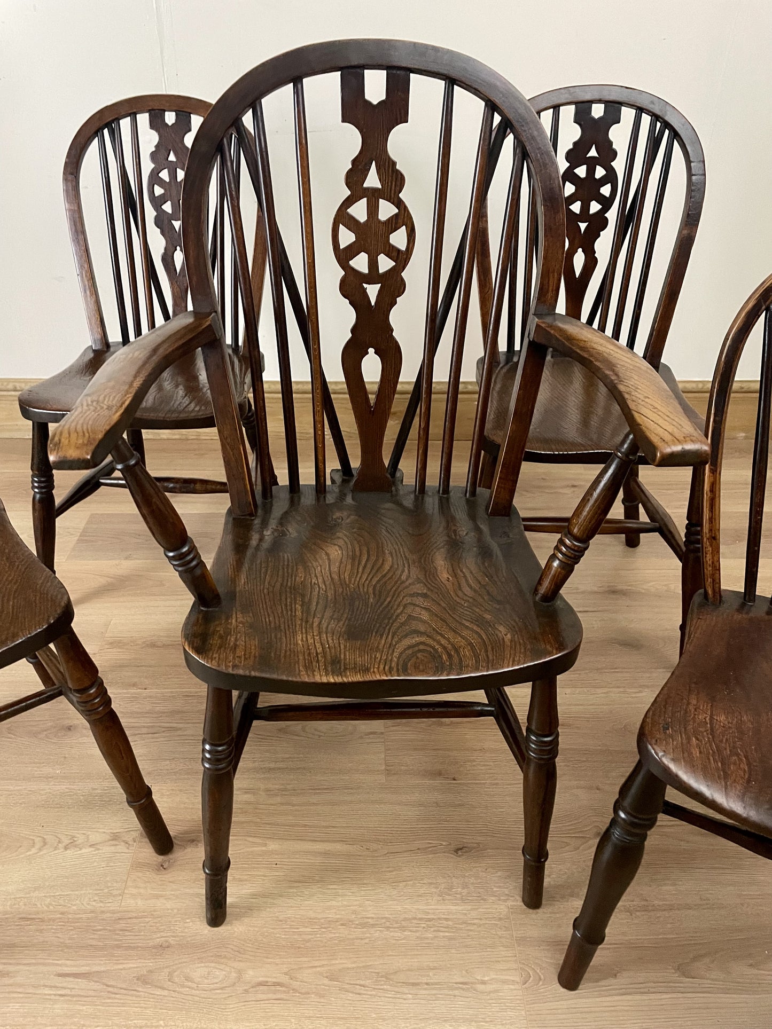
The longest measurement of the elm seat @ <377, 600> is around 0.5 metres.
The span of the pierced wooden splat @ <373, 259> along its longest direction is 0.6 metres.
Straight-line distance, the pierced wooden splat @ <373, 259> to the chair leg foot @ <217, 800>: 0.8 metres.
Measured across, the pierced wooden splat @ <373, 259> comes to 0.1 metres.
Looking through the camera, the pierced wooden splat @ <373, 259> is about 1.5 metres away.
